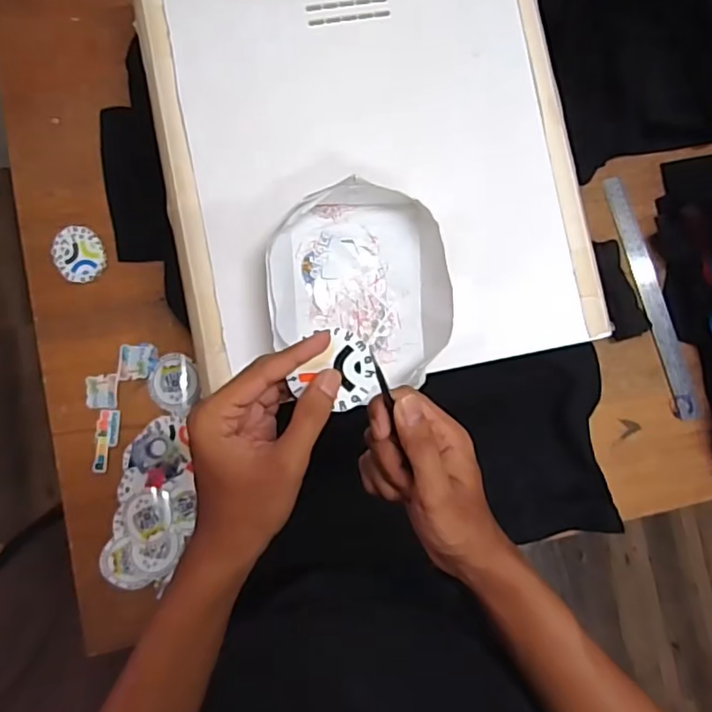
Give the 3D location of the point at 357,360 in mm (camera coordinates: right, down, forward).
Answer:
(1, 2, 377)

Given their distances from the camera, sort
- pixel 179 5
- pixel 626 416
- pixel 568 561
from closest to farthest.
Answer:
pixel 179 5, pixel 626 416, pixel 568 561

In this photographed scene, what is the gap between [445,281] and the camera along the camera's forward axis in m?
0.518

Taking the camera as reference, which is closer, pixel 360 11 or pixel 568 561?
pixel 360 11

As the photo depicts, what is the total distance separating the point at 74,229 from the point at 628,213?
70.1cm

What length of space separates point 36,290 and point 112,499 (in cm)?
26.0

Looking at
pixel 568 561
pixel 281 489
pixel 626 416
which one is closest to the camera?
pixel 281 489

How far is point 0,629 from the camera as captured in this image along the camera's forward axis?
0.876 m

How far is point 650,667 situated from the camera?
1.537 metres

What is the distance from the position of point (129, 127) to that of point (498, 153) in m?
0.432

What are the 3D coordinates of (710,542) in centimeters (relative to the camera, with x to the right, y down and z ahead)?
(92.6, 48.3, 155.3)

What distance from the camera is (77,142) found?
27.94 inches

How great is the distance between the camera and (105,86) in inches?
28.43

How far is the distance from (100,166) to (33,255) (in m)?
0.136

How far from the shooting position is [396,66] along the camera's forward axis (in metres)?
0.565

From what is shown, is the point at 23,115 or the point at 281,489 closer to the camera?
the point at 281,489

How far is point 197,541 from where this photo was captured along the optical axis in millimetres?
362

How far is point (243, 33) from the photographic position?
1.813ft

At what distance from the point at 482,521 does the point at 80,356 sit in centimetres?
50.6

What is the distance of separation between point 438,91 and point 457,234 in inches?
5.89

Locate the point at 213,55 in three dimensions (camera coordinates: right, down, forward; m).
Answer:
(-0.138, -0.292, 0.548)

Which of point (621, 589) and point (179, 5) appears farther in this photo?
point (621, 589)

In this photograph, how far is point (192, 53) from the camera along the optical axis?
54.5 centimetres
